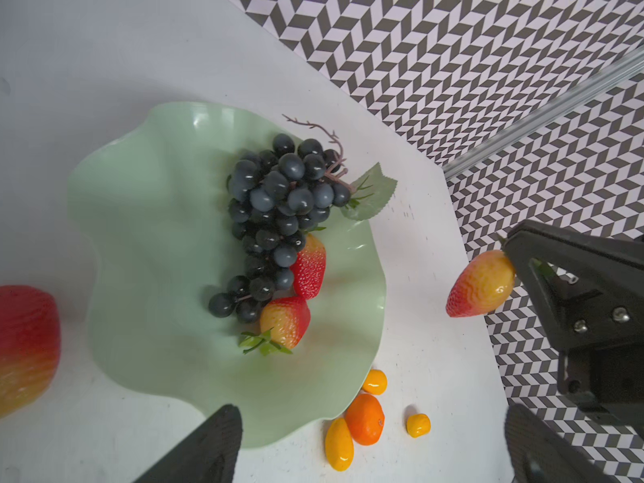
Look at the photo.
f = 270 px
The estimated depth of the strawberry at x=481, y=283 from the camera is 16.1 cm.
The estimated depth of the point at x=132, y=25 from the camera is 25.1 cm.
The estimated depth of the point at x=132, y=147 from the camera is 17.3 cm.
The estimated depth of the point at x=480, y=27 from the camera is 43.2 cm.
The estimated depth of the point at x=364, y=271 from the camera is 26.8 cm.
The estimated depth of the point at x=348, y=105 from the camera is 47.4 cm.
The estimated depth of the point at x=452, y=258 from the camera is 58.5 cm.
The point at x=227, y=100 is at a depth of 29.5 cm.
